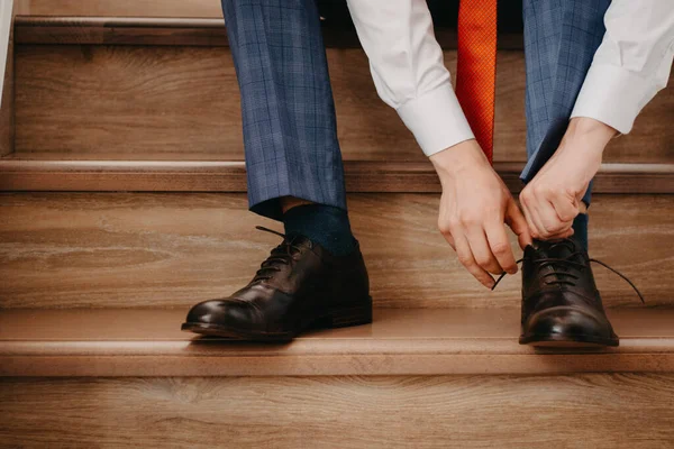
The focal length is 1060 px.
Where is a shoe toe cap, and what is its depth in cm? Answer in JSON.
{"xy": [570, 326], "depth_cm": 125.6}
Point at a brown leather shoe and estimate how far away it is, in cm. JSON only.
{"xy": [290, 295], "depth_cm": 136.2}
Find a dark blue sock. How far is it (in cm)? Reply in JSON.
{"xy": [321, 227], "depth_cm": 140.2}
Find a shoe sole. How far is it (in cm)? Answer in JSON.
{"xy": [318, 322], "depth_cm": 141.3}
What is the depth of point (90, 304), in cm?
152.6
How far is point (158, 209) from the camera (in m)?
1.527
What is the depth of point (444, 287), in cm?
153.5
